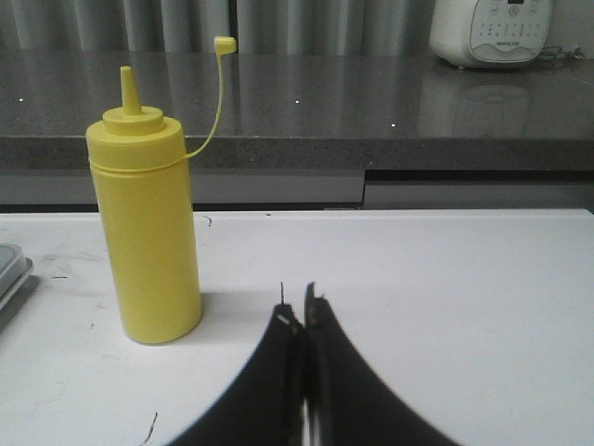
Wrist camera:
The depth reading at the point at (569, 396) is 319 millimeters.
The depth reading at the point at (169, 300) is 342 millimeters.
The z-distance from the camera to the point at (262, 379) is 78 millimeters.
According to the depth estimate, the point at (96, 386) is 318 millimeters from the camera.
